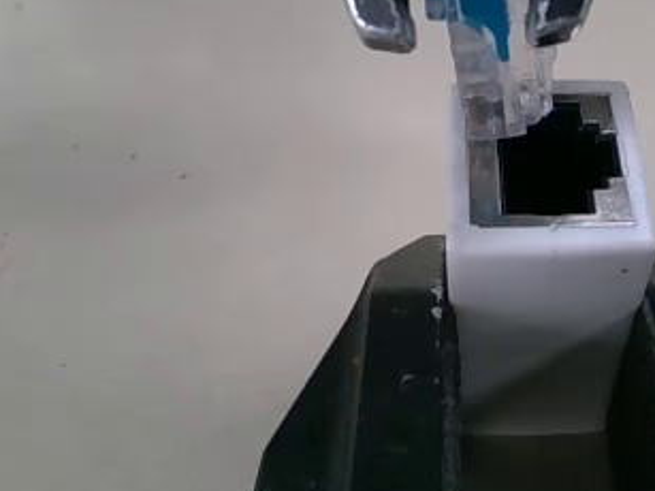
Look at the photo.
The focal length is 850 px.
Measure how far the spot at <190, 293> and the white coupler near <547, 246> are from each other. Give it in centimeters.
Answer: Estimated: 5.3 centimeters.
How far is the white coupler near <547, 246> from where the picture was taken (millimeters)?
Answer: Looks like 70 millimeters.
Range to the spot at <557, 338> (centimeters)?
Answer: The spot at <557, 338> sits about 7.8 centimeters away.
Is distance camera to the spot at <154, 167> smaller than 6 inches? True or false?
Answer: true
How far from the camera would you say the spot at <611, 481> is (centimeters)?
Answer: Depth: 8.6 centimeters.
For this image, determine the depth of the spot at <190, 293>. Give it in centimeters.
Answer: Roughly 10.9 centimeters from the viewpoint.
